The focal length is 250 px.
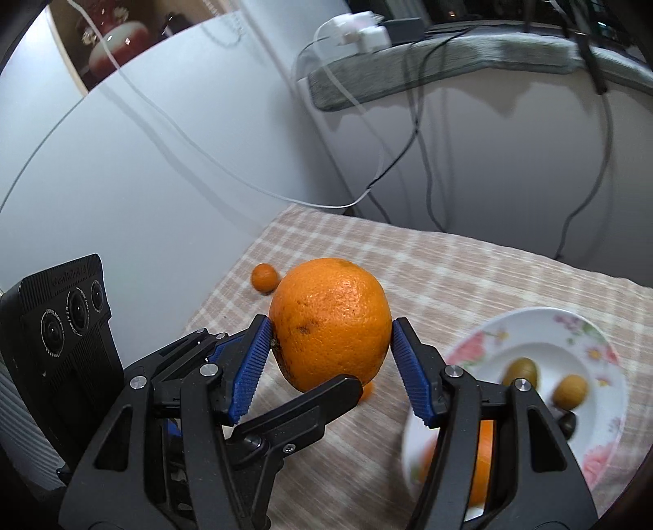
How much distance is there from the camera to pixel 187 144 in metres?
0.313

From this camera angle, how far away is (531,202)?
0.288 m

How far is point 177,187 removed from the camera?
0.322 m

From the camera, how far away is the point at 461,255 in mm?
241

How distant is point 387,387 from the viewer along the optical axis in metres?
0.191

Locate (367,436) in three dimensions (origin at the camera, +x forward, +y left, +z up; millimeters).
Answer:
(168, -32, -149)

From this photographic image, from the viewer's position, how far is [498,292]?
7.69 inches

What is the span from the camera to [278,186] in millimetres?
456

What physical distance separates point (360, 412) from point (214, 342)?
0.135 meters

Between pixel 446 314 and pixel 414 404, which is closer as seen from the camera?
pixel 414 404

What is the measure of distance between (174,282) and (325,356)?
356 mm

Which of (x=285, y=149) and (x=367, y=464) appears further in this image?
(x=285, y=149)

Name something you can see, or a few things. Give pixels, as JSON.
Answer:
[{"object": "floral plate", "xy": [543, 338]}, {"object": "orange", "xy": [482, 460]}]

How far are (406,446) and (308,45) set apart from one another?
2.021 feet

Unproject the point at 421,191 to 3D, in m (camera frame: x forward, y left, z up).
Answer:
(0.441, -0.176, 0.125)

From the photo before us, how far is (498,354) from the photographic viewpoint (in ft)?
0.484

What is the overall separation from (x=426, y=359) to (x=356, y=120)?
42.4 cm
